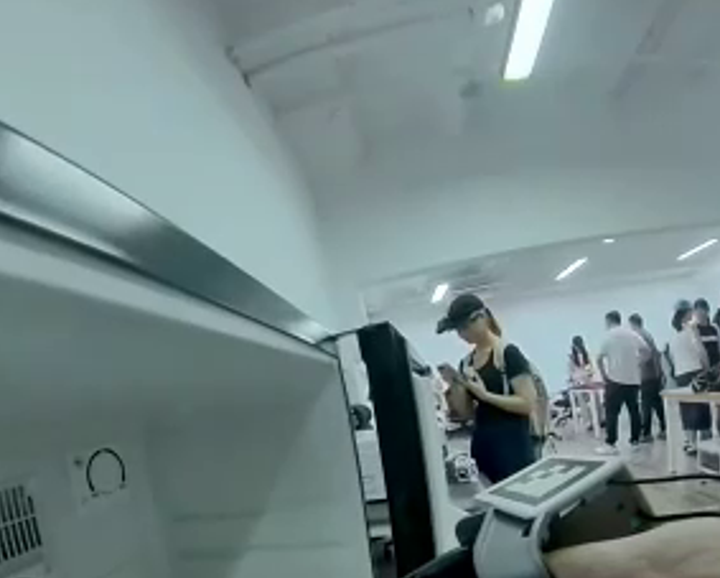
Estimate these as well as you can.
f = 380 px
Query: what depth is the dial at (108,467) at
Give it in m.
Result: Roughly 0.25 meters.
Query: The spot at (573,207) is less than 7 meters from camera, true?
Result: Yes
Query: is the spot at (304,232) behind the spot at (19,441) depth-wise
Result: Yes
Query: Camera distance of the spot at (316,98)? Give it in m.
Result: I'd estimate 2.52 meters.
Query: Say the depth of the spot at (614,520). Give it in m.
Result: Around 0.16 meters.
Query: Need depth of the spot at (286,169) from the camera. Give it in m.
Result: About 2.35 meters from the camera.
